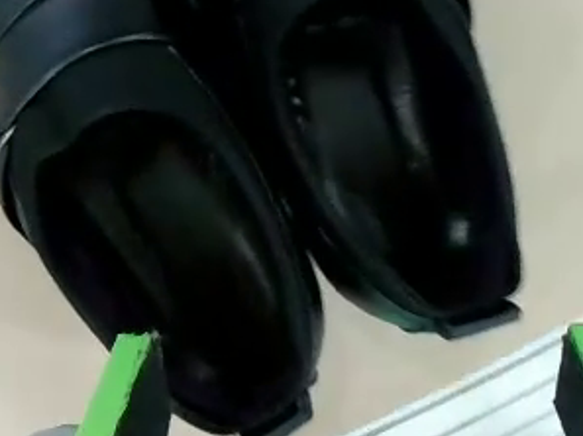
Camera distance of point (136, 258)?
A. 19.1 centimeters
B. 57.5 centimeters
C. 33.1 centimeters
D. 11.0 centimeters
A. 19.1 centimeters

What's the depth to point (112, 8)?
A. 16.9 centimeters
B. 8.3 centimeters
A. 16.9 centimeters

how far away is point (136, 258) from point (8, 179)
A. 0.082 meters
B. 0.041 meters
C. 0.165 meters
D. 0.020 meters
B. 0.041 meters

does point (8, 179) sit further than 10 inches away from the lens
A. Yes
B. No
B. No

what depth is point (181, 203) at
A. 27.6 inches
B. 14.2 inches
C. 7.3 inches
C. 7.3 inches

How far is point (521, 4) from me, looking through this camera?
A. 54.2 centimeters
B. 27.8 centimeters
B. 27.8 centimeters

